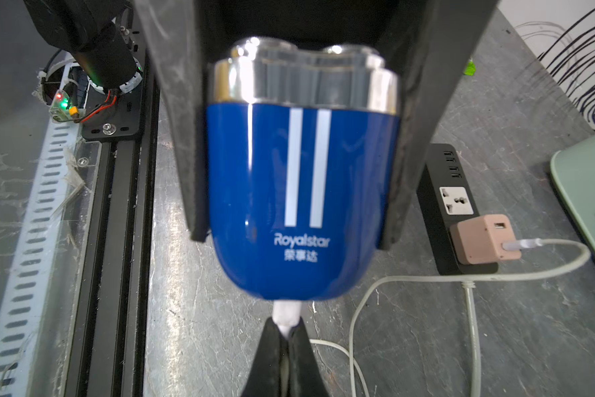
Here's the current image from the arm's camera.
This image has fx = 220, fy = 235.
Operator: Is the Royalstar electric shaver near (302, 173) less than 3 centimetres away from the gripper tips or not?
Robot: no
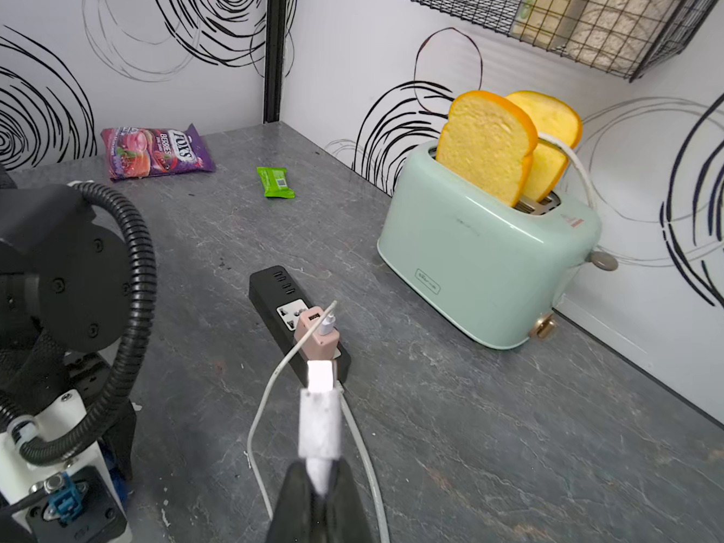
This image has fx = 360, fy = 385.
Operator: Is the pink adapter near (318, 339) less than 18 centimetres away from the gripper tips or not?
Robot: no
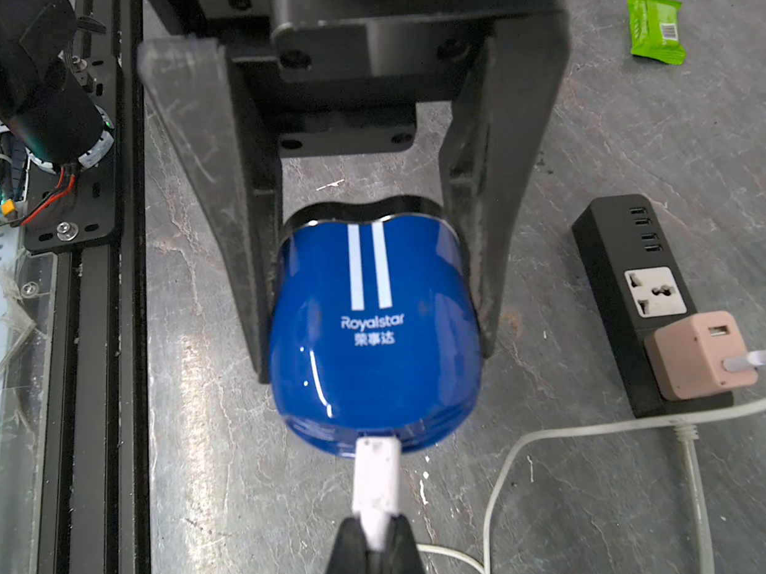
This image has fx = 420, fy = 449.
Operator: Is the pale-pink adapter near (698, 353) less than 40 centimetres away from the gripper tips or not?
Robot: yes
